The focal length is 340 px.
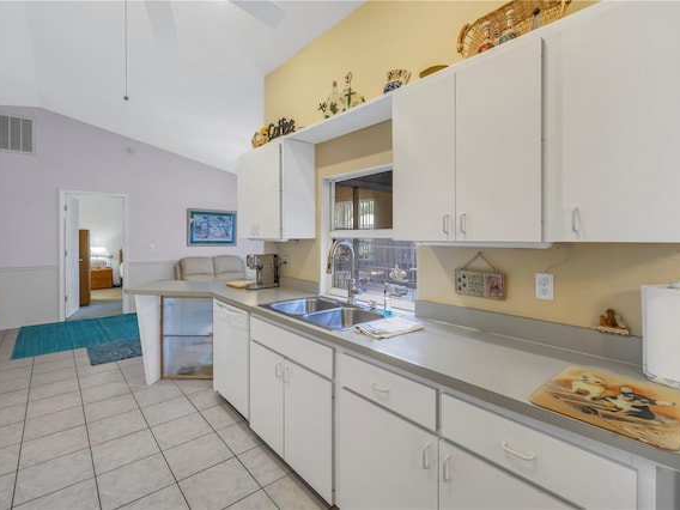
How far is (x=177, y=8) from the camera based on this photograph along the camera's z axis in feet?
8.19

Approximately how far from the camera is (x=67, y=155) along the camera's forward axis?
5.25 metres

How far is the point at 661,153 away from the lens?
995 mm

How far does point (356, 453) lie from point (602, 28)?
5.88 ft

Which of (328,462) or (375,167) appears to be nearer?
(328,462)

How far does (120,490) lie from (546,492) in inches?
81.0

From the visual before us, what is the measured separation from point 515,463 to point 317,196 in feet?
7.21

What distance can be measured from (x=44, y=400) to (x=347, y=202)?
9.85ft

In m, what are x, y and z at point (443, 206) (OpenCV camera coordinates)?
(0.45, -0.21, 1.49)

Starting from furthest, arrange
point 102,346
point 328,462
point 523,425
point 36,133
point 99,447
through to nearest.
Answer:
1. point 36,133
2. point 102,346
3. point 99,447
4. point 328,462
5. point 523,425

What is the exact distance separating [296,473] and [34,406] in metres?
2.32

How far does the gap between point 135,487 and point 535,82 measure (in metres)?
2.68

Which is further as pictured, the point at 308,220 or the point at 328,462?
the point at 308,220

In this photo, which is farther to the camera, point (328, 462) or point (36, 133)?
point (36, 133)

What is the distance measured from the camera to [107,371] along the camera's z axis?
3.39m

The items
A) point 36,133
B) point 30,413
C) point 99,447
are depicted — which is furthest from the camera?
point 36,133

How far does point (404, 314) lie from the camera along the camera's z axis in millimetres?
2085

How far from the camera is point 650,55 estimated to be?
3.31 feet

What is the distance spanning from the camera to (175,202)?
21.0 feet

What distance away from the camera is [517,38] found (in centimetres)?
127

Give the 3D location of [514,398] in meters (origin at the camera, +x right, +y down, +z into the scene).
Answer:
(0.49, 0.41, 0.98)

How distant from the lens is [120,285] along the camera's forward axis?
8484 millimetres

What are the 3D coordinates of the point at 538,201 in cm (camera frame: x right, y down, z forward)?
(70, -19, 123)
